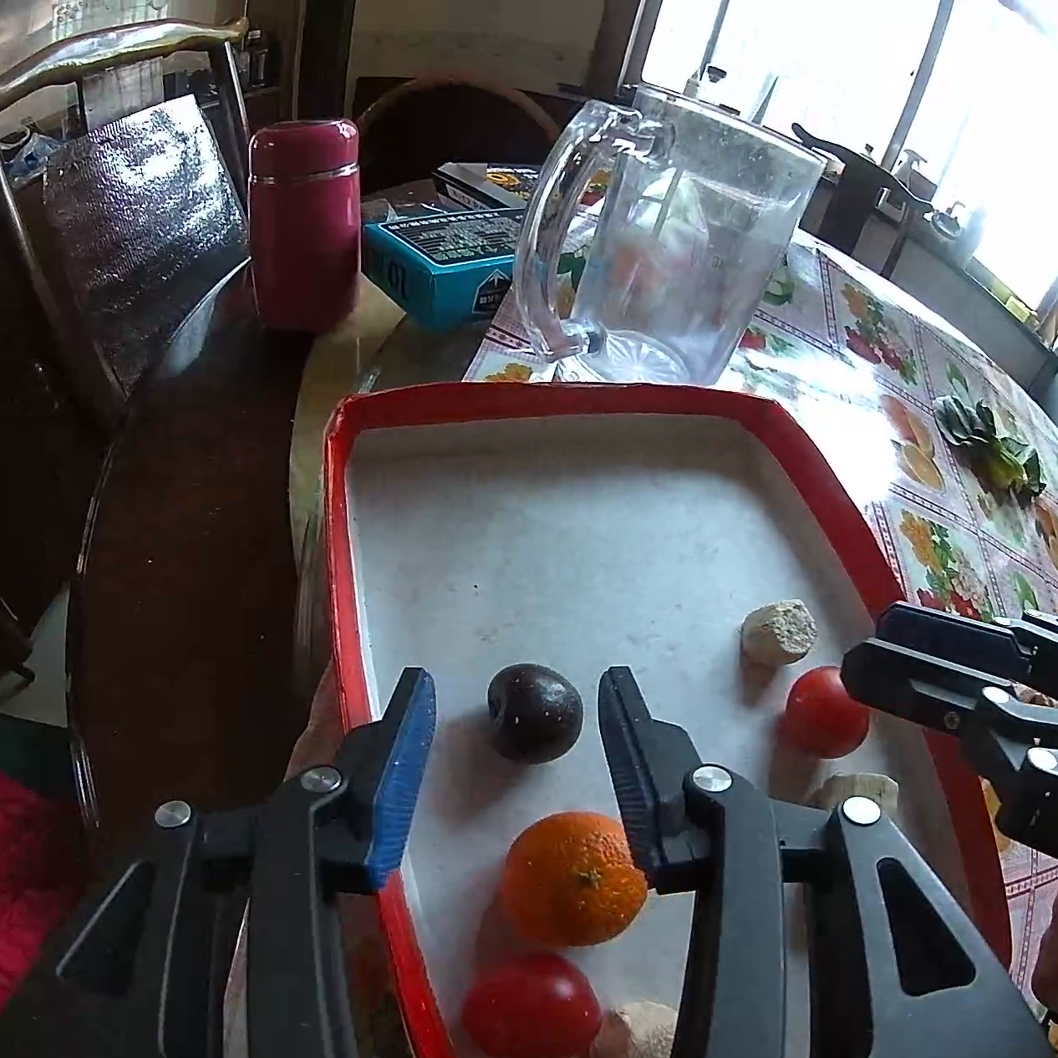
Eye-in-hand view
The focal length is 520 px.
(1) How wide should I open the fingers to get around the dark plum? Answer in cm.
Solution: 2.5
(2) Say the depth of the dark plum. Answer in cm.
Solution: 12.7
